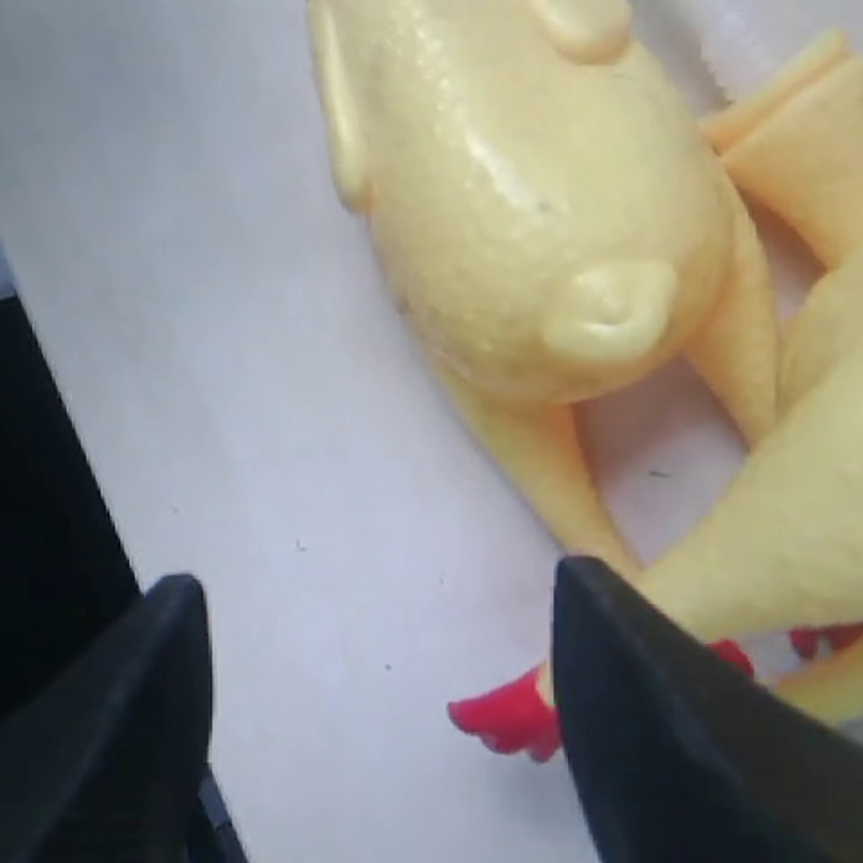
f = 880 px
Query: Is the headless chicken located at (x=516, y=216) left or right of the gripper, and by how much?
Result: Approximately 2.8 centimeters to the right.
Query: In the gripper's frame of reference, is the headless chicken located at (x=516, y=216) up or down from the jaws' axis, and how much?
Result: The gripper should go 4.5 centimeters up.
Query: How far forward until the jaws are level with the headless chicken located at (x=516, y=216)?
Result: That'd be 7.7 centimeters.
